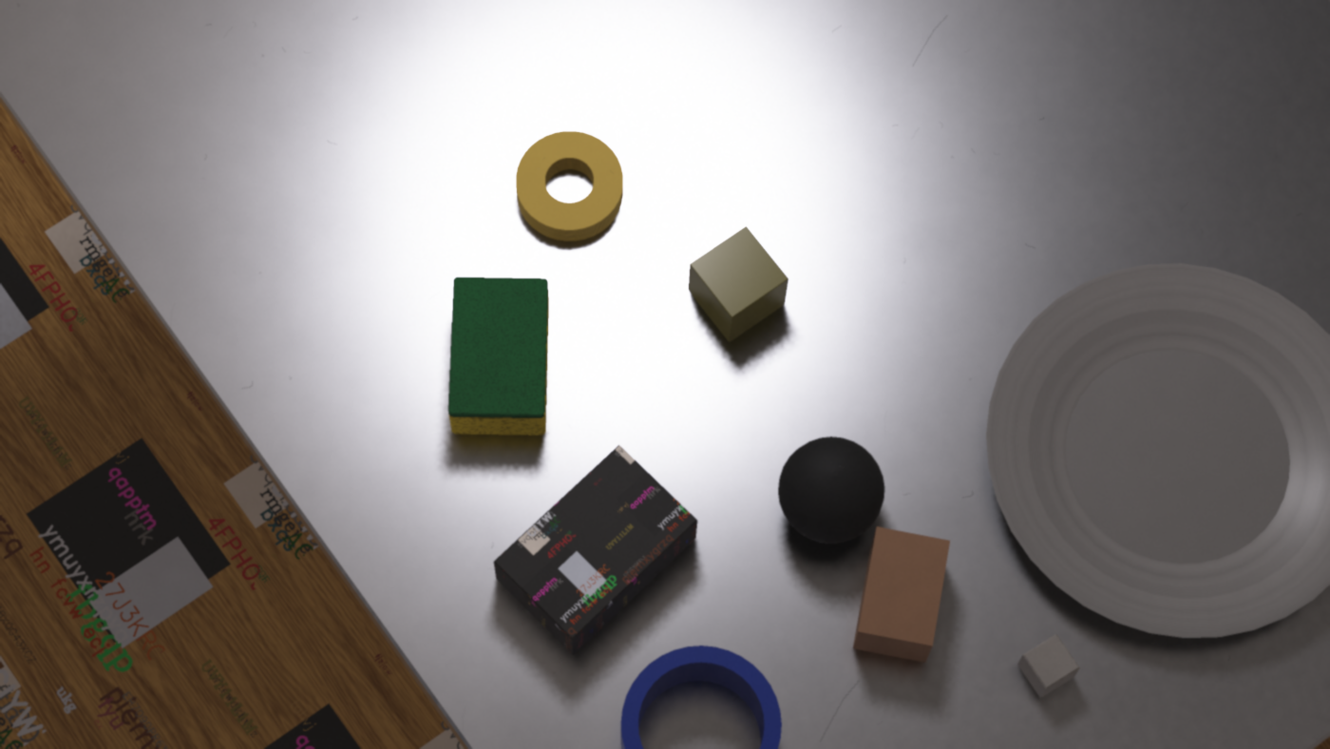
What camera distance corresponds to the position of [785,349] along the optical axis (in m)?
1.81

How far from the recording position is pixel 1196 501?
69.99 inches

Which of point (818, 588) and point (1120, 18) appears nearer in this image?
point (818, 588)

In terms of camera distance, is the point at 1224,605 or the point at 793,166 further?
the point at 793,166

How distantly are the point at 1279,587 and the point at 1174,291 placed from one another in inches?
8.10

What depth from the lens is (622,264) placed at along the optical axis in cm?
183.1

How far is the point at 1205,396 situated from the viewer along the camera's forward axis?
1802 millimetres

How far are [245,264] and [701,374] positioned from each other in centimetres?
30.7

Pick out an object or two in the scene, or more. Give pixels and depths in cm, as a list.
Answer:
- ball (831, 489): 171.2 cm
- block (902, 594): 171.5 cm

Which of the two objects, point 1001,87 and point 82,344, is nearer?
point 1001,87

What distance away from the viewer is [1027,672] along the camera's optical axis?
173.2cm

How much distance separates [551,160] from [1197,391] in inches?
17.56

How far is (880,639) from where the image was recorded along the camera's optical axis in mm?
1713

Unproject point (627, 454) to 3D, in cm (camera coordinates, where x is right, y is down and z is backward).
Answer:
(-2.3, 5.0, -174.3)

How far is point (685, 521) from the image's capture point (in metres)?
1.73

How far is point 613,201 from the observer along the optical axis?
182.5 centimetres

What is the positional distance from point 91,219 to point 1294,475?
0.80m

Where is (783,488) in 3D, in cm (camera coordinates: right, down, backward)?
(7.3, 7.0, -173.2)
